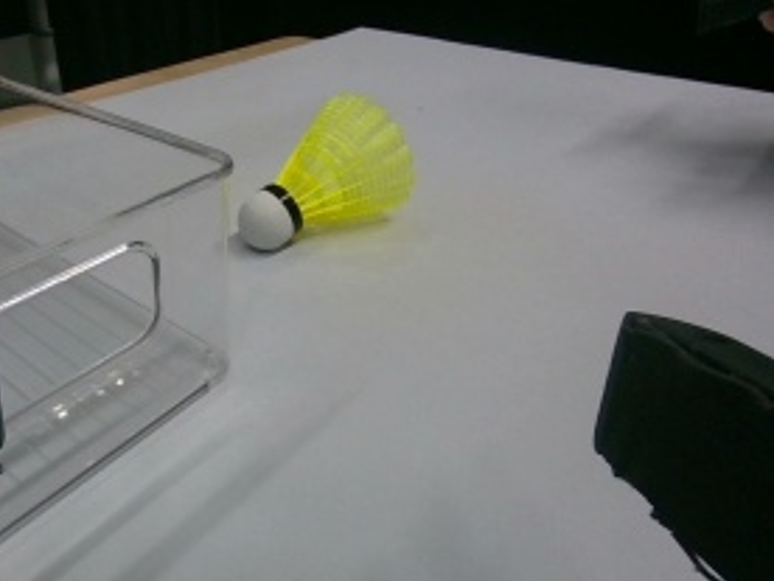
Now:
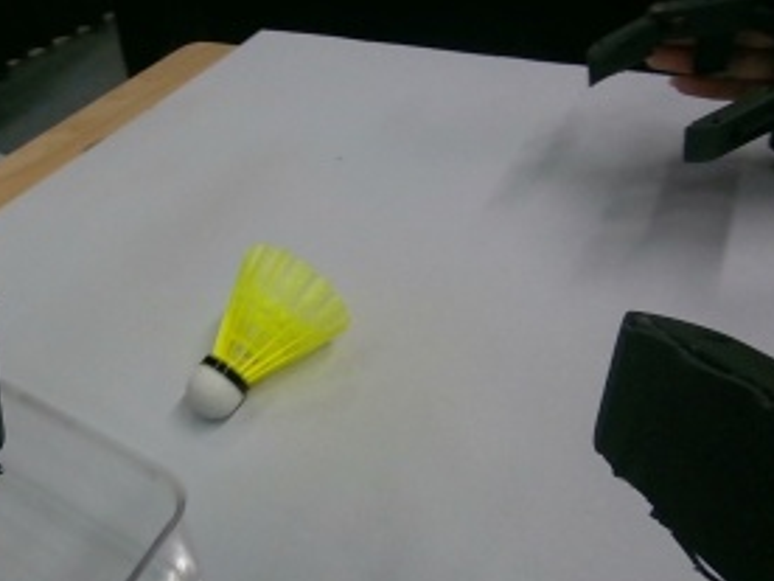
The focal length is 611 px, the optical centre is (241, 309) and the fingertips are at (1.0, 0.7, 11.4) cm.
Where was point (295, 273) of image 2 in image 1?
[369, 116]
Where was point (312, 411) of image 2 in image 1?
[362, 260]
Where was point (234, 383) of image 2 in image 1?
[289, 213]
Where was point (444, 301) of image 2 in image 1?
[512, 208]
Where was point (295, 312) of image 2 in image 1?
[362, 153]
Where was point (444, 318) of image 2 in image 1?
[510, 219]
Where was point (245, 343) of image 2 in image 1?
[306, 176]
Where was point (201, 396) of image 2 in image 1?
[254, 219]
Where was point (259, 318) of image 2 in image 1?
[324, 153]
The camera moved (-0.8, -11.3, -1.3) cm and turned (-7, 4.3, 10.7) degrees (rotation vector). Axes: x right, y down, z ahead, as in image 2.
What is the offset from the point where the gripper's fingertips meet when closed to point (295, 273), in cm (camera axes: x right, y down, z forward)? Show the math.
Same point in image 1: (369, 116)
Lens distortion: small
Without the rotation = (369, 116) rotated by (7, -4.3, -10.7) degrees = (281, 16)
Parallax in y = 16 - 273 = -257 px
Pixels from centre = 16 - 309 = -293 px
Depth = (focal length · move down - pixels from centre · move ahead) / parallax = (611 · (-11.3) - (-293) · (-1.3)) / (-257) = (-6904.3 - 380.9) / (-257) = -7285.2 / (-257) = 28.3 cm
Right of the camera = (x - centre x) · depth / focal length = (295 - 241) · 28.3 / 611 = 2.5 cm
Down from the camera = (y - centre y) · depth / focal length = (273 - 309) · 28.3 / 611 = -1.7 cm
Offset = (right, down, depth) - fingertips = (2.5, -1.7, 28.3) - (1.0, 0.7, 11.4) = (1.5, -2.4, 16.9) cm
Between the fingers? no
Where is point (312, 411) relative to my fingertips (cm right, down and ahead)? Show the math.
Same point in image 1: (362, 260)
Lens distortion: small
Without the rotation = (362, 260) rotated by (7, -4.3, -10.7) degrees = (299, 167)
Parallax in y = 167 - 411 = -244 px
Pixels from centre = 167 - 309 = -142 px
Depth = (focal length · move down - pixels from centre · move ahead) / parallax = (611 · (-11.3) - (-142) · (-1.3)) / (-244) = (-6904.3 - 184.6) / (-244) = -7088.9 / (-244) = 29.1 cm
Right of the camera = (x - centre x) · depth / focal length = (312 - 241) · 29.1 / 611 = 3.4 cm
Down from the camera = (y - centre y) · depth / focal length = (411 - 309) · 29.1 / 611 = 4.9 cm
Offset = (right, down, depth) - fingertips = (3.4, 4.9, 29.1) - (1.0, 0.7, 11.4) = (2.4, 4.2, 17.7) cm
Between the fingers? no
